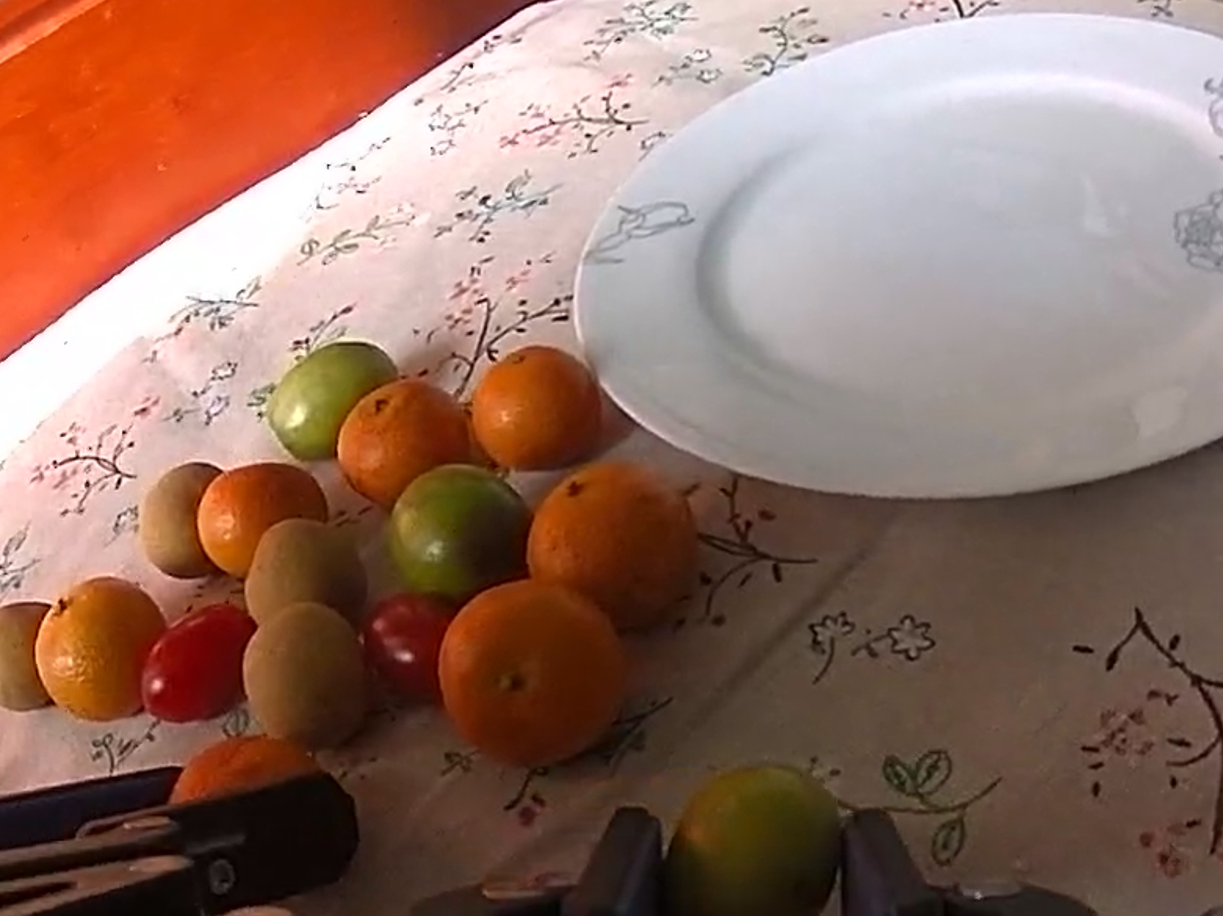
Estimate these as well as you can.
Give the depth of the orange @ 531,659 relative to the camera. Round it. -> 19 centimeters
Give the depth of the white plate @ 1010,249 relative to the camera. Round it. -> 27 centimeters
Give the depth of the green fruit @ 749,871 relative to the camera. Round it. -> 13 centimeters
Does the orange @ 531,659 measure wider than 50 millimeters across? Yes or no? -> no
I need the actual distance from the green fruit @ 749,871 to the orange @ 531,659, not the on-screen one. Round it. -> 8 centimeters
